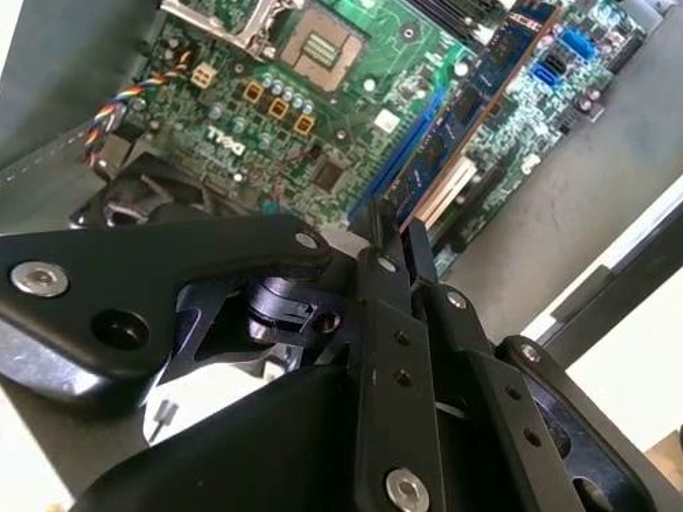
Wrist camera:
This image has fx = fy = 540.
With the camera at the origin and axes x right, y down, z forward, what are the coordinates of the processor chip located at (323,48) in meters?
(-0.026, -0.124, 0.327)

